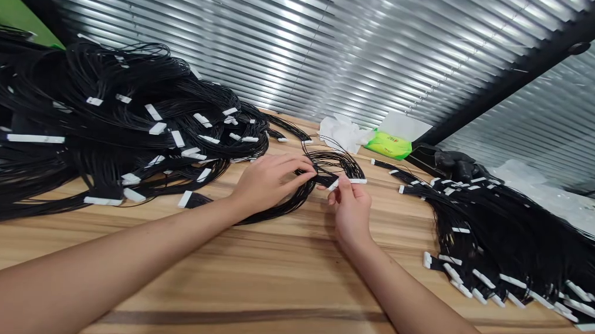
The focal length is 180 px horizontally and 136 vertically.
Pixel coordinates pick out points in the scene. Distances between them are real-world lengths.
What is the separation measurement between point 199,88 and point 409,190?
52.4 cm

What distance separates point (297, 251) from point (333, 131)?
382 millimetres

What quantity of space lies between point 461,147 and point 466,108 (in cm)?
26.2

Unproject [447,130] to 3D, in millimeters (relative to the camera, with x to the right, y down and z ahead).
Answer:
(513, -166, 585)

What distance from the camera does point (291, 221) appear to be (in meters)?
0.300

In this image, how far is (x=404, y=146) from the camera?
537 mm

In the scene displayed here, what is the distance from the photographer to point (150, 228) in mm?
203

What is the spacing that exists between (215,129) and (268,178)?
0.482ft

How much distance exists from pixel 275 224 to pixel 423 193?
37.0 centimetres

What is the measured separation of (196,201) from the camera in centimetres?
27.1

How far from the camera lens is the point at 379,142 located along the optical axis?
1.746 feet

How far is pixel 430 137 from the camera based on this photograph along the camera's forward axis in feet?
2.064

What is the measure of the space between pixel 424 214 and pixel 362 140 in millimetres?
291

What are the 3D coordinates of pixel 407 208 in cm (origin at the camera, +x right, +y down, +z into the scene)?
(24.7, 12.4, 41.2)

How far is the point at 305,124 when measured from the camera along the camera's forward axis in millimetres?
540

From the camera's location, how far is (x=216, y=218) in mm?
229

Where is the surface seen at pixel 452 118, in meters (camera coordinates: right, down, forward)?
(0.521, -0.214, 0.568)

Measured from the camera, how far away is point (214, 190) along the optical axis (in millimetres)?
301
